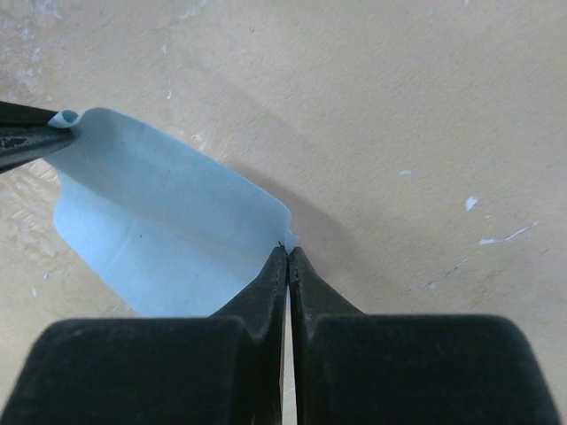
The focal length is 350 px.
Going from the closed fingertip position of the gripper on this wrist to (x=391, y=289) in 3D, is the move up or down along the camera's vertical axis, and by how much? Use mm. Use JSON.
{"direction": "down", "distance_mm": 23}

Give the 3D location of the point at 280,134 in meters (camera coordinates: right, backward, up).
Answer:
(-0.005, -0.194, 0.046)

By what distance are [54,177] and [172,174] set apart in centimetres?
10.3

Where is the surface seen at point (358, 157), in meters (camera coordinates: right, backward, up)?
(0.038, -0.189, 0.033)

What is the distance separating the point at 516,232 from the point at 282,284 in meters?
0.141

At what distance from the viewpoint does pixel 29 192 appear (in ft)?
0.701

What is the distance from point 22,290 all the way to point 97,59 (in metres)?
0.150

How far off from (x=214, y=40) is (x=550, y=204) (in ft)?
0.664

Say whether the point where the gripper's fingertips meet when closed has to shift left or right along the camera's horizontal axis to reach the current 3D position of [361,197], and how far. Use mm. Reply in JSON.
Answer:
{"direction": "right", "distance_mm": 41}

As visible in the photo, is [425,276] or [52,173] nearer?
[425,276]

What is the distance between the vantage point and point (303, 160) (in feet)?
0.632

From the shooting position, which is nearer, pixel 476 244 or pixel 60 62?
pixel 476 244

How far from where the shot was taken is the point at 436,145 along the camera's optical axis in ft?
0.603

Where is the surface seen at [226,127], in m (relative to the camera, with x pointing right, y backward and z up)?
(-0.036, -0.198, 0.051)

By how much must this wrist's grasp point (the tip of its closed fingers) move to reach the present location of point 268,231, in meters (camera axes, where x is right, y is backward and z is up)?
(-0.008, -0.006, 0.009)

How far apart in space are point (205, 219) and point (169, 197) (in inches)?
0.77

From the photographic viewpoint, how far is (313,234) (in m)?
0.193

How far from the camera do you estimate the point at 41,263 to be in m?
0.213

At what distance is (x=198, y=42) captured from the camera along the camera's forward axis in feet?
0.653

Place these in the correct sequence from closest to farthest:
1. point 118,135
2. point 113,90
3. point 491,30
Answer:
1. point 118,135
2. point 491,30
3. point 113,90

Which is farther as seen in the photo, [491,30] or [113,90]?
[113,90]

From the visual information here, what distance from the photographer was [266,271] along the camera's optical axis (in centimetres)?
11.9

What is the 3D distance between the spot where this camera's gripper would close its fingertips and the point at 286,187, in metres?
0.055

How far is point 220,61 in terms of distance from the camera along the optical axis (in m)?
0.198

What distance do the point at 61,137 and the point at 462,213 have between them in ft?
0.612

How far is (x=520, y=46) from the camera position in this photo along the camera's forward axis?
0.178 m

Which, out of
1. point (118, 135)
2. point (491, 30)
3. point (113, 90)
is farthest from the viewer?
point (113, 90)
